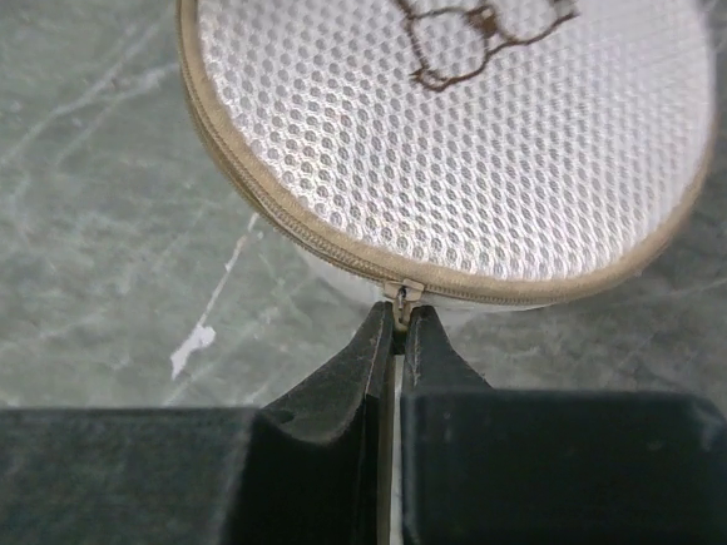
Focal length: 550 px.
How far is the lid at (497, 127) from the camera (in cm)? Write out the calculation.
True size ≈ 14.6 cm
Opposite edges: (197, 127), (712, 127)
Size in pixels = 712 − 197 = 515 px
Depth = focal length × true size ÷ size in pixels = 550 × 14.6 ÷ 515 = 15.6 cm
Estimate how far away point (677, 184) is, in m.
0.16
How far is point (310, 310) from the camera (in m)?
0.30
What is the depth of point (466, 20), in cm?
15.4
